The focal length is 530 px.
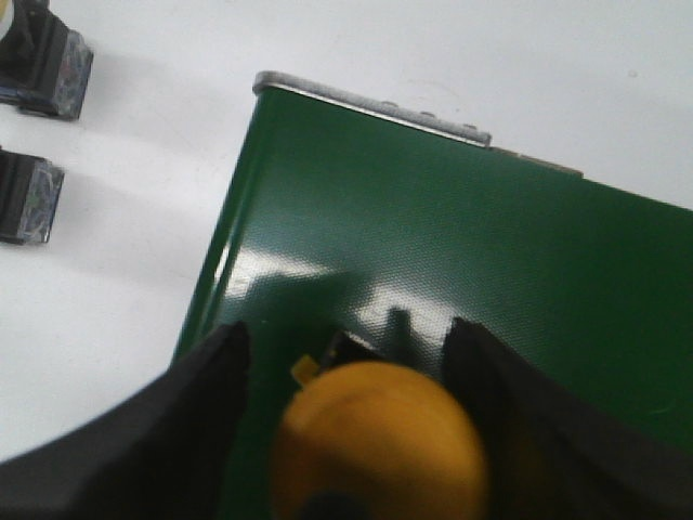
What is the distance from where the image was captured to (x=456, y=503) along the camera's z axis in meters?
0.087

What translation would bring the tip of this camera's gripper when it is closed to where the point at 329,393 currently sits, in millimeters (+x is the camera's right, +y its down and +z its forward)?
(-3, -5, -20)

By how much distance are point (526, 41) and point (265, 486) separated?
222mm

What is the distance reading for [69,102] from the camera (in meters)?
0.231

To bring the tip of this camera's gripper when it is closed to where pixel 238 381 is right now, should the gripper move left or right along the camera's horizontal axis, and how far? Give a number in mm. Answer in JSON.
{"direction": "left", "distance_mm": 21}

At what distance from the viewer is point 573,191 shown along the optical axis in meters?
0.175

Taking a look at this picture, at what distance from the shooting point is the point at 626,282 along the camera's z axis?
0.173m

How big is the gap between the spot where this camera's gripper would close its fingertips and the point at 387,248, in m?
0.064

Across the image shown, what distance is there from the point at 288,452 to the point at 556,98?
219 millimetres

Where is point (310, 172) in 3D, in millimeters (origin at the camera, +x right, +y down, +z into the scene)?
(-12, -21, 173)

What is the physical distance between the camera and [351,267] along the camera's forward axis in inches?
6.69

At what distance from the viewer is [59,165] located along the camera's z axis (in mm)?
237

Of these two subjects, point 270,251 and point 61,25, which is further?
point 61,25

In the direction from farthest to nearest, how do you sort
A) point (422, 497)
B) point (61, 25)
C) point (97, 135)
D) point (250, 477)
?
point (97, 135), point (61, 25), point (250, 477), point (422, 497)

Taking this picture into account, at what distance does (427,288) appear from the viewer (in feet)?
0.559

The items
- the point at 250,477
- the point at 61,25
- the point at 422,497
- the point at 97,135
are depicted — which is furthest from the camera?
the point at 97,135

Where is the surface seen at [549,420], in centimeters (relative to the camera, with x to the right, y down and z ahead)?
(2.8, 2.5, 7.4)

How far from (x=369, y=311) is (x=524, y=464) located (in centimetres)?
9.6

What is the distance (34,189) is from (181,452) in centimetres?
18.3

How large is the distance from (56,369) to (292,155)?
0.476ft

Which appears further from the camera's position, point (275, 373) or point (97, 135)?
point (97, 135)

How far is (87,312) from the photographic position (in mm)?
231

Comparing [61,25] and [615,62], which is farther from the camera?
[615,62]

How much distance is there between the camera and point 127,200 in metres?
0.237

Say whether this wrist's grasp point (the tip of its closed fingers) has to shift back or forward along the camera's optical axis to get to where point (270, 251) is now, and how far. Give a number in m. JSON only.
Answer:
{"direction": "forward", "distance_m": 0.053}

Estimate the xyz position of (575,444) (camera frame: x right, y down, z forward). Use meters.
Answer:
(0.029, 0.026, 0.068)

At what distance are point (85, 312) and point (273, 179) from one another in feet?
0.388
